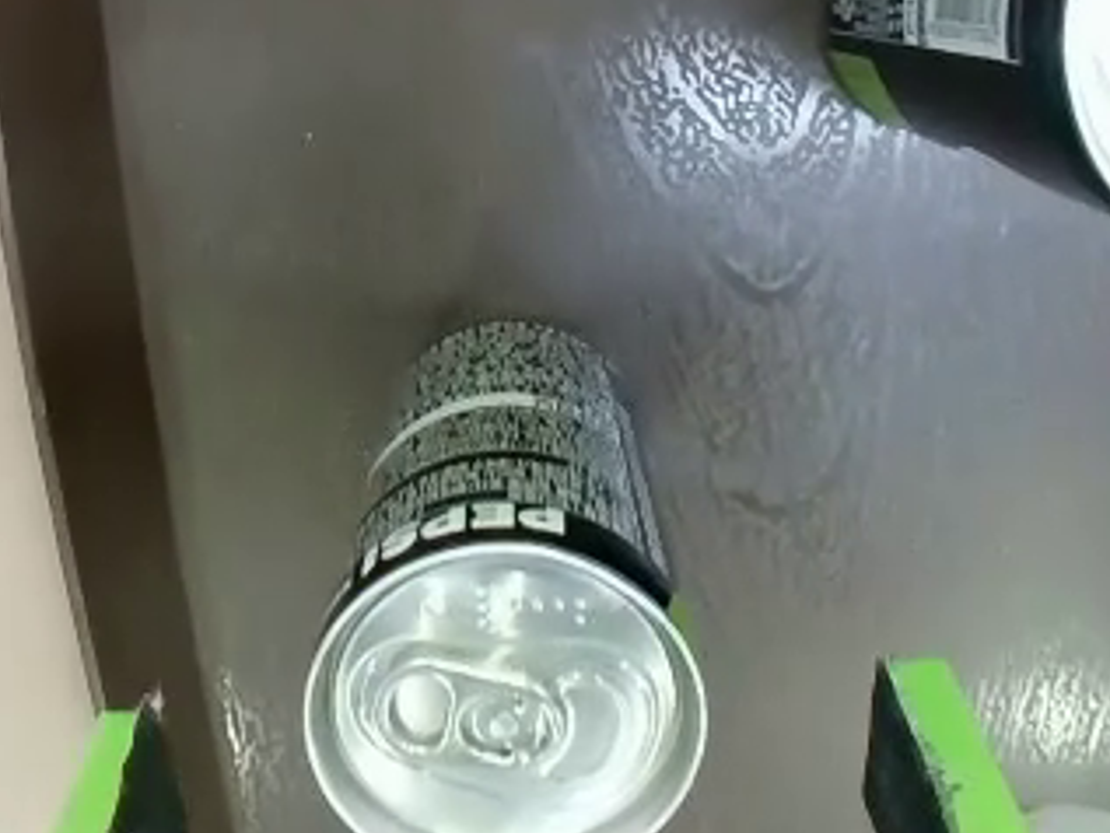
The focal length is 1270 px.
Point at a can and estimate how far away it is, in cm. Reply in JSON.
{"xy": [505, 684], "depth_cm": 15.6}
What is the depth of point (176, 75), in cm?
25.3
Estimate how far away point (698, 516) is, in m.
0.278
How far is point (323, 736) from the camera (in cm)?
15.8
